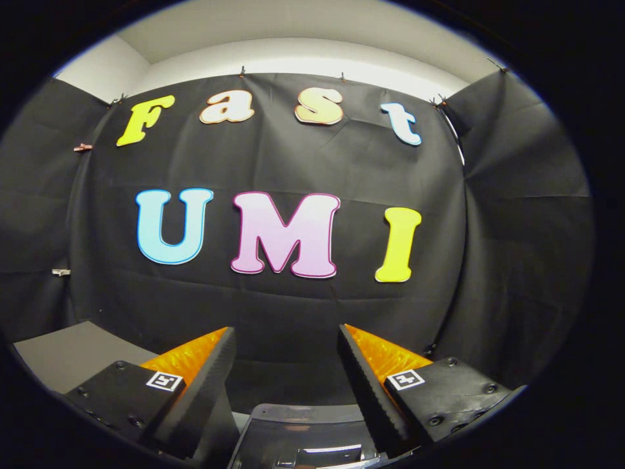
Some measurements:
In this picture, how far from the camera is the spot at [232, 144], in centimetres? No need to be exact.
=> 69cm.
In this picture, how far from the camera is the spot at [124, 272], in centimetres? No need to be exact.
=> 59cm.
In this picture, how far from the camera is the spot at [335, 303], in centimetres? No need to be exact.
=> 72cm.
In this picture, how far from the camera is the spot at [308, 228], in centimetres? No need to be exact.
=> 72cm.
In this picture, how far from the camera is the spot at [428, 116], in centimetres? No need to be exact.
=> 87cm.
